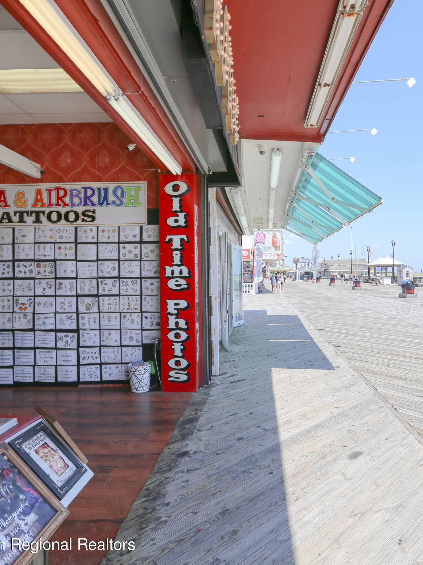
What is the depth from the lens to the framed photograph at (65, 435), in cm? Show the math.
Edge pixels: (37, 406), (87, 462)
Real size parallel to the image plane ≈ 33.0 cm
Size in pixels = √((87 − 37)² + (462 − 406)²) = 75 px
Focal length ≈ 370 px
Distance = focal length × real size ÷ size in pixels = 370 × 33.0 ÷ 75 = 162.8 cm
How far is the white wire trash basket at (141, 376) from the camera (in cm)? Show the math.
Edge pixels: (140, 359), (140, 392)
Real size parallel to the image plane ≈ 40.1 cm
Size in pixels = 392 − 359 = 33 px
Distance = focal length × real size ÷ size in pixels = 370 × 40.1 ÷ 33 = 449.6 cm
